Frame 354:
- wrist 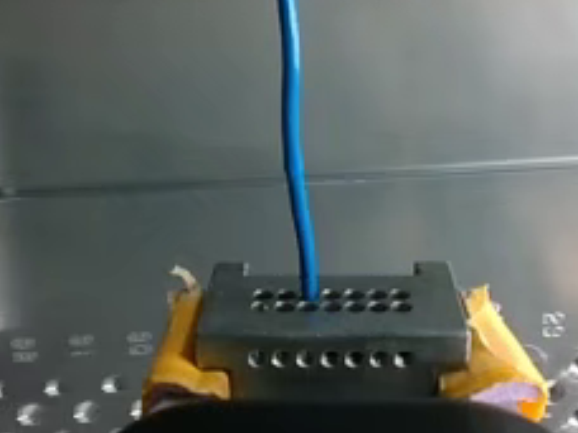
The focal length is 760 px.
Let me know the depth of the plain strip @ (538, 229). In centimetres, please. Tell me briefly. The camera is 24.5 centimeters from the plain strip @ (538, 229).
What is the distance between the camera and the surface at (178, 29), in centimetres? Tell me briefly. I'd estimate 23.6 centimeters.
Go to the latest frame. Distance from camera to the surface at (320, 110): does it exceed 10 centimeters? Yes
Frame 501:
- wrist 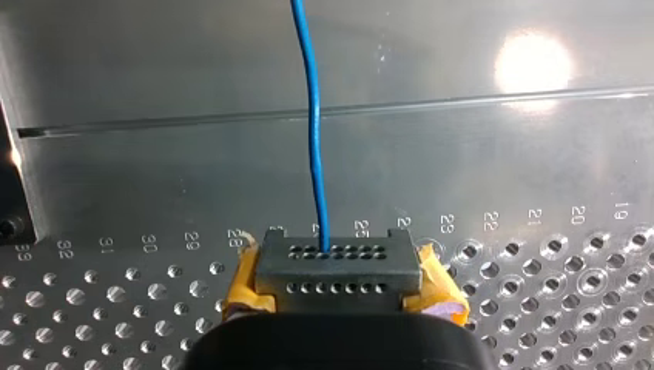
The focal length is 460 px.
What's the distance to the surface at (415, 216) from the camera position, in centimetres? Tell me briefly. 21.6 centimeters, roughly.
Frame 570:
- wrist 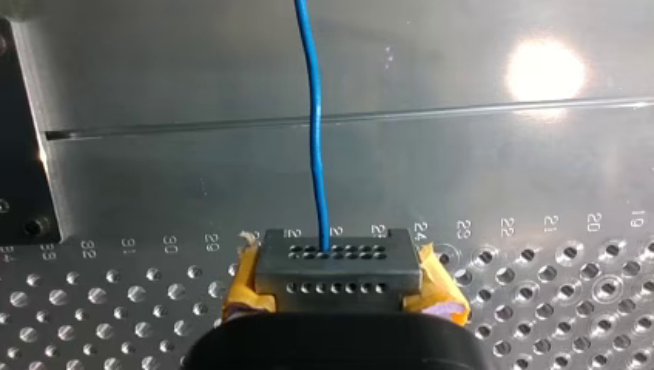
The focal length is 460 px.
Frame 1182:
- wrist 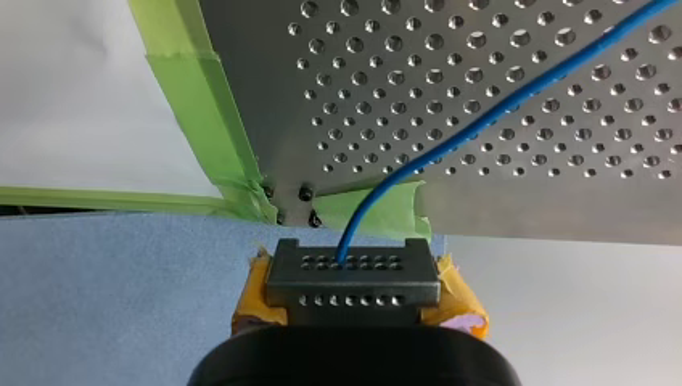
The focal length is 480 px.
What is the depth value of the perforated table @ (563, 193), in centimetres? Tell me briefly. It's about 31.4 centimeters away.
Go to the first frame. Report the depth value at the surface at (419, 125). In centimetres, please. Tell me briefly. Roughly 23.9 centimeters.
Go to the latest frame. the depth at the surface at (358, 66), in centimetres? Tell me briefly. 26.5 centimeters from the camera.
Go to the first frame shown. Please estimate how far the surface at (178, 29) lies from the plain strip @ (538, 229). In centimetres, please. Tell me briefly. Looks like 13.1 centimeters.
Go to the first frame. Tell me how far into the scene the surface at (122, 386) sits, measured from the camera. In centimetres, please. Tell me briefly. It's roughly 27.0 centimeters from the lens.
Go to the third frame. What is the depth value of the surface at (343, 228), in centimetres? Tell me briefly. Around 22.1 centimeters.
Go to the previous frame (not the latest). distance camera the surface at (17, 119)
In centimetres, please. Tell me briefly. It's about 20.4 centimeters away.
